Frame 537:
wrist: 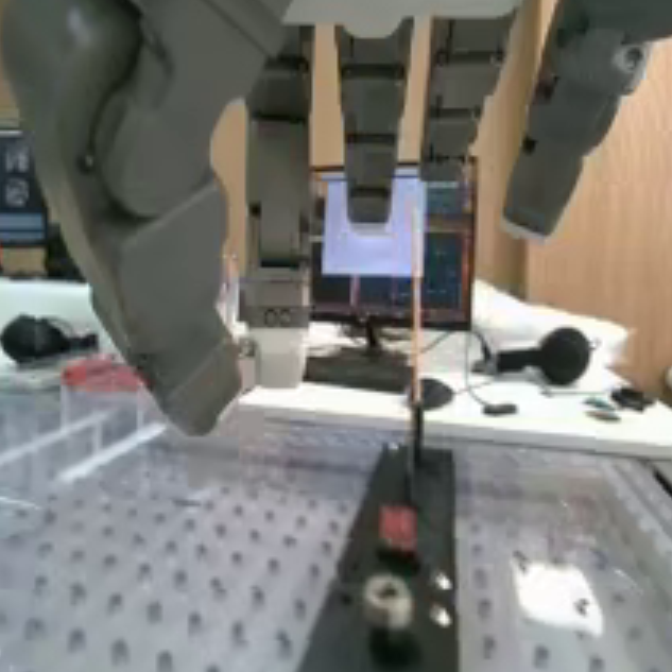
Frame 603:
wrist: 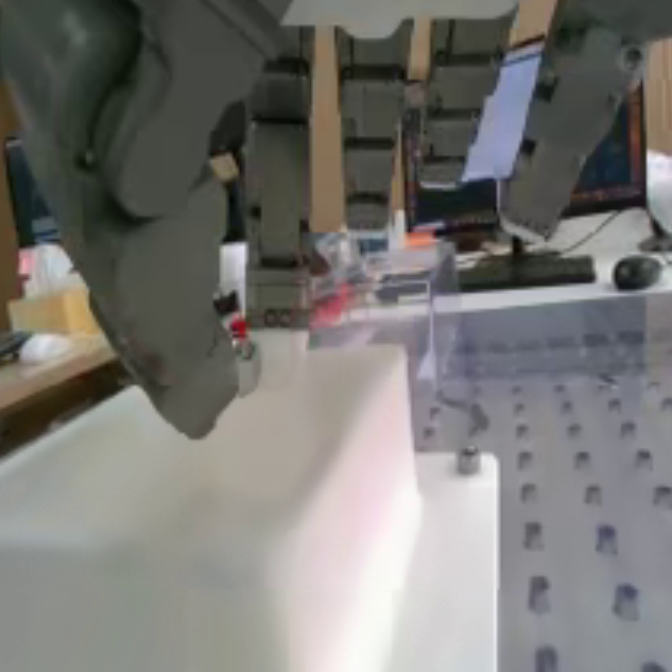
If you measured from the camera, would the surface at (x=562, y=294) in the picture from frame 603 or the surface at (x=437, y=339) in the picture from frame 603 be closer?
surface at (x=437, y=339) in the picture from frame 603
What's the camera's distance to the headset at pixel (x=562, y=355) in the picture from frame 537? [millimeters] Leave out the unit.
942
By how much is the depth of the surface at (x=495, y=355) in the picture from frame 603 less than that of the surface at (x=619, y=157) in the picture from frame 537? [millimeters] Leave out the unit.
1837
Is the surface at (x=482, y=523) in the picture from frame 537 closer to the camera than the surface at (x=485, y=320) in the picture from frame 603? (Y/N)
Y
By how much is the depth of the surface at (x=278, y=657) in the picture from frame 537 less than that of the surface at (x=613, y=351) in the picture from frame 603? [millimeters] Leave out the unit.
96
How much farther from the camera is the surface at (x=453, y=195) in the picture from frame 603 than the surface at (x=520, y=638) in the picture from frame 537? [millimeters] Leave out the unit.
863
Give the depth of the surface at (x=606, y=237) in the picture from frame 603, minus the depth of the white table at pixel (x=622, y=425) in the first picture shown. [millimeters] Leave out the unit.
308
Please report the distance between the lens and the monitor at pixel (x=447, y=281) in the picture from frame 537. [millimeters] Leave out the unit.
1052
